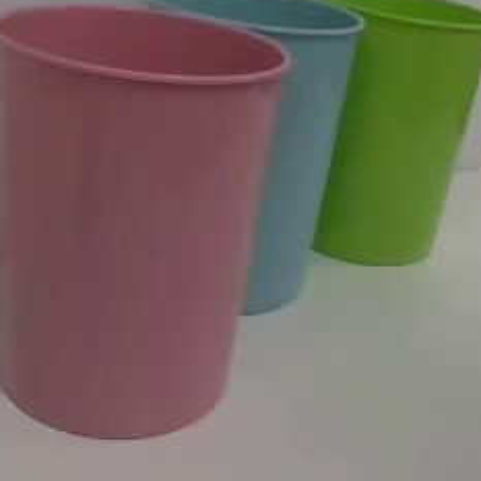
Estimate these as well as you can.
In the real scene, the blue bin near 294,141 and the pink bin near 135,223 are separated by 19.1cm, point to point.
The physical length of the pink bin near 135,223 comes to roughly 27.0cm.
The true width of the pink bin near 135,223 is 14.2cm.
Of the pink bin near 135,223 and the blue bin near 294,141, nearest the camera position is the pink bin.
